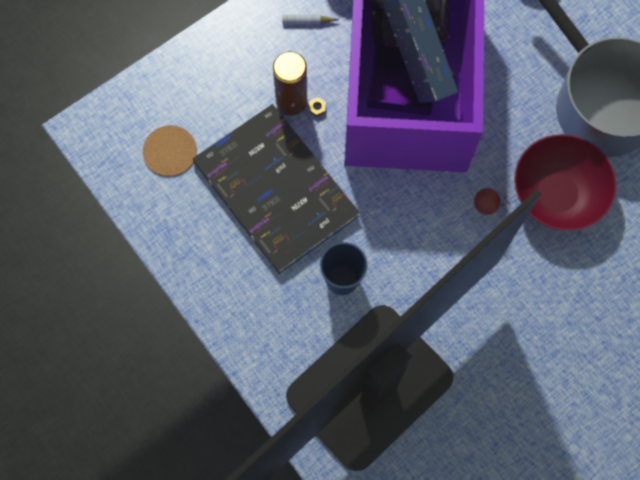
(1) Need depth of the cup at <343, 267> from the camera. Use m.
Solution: 1.66 m
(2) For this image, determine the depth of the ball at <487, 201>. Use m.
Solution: 1.65 m
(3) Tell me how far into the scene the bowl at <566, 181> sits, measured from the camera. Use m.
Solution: 1.70 m
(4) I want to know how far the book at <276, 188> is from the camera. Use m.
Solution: 1.68 m
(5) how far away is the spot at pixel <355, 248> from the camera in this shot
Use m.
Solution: 1.58 m
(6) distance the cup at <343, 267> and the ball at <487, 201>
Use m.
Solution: 0.25 m
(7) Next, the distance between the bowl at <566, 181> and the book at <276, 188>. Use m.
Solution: 0.47 m
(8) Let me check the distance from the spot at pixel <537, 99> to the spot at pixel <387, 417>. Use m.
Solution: 0.59 m
